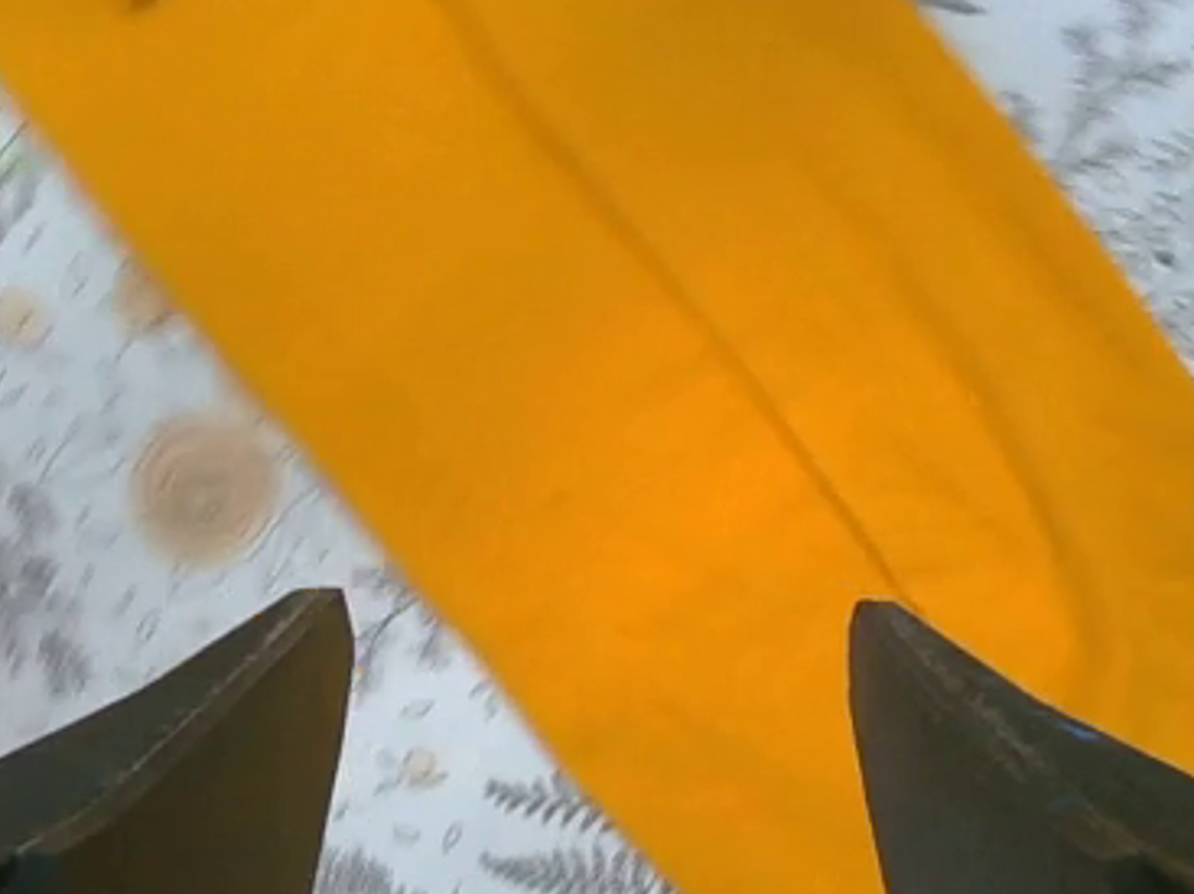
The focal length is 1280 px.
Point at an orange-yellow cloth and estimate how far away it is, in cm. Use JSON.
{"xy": [418, 1], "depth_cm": 33.5}
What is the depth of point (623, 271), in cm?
33.4
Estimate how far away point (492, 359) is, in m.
0.335
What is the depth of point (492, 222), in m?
0.335
